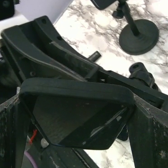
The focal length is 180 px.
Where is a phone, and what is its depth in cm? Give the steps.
Pixel: (74, 118)
Opposite edges: (27, 109), (127, 119)
Span in pixels = sqrt((127 - 27)**2 + (119 - 109)**2) = 100 px
Actual span ~ 7.0 cm
Distance = focal length * actual span / span in pixels = 180 * 7.0 / 100 = 12.6 cm
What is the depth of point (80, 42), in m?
0.623
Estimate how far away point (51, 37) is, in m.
0.225
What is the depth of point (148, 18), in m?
0.526
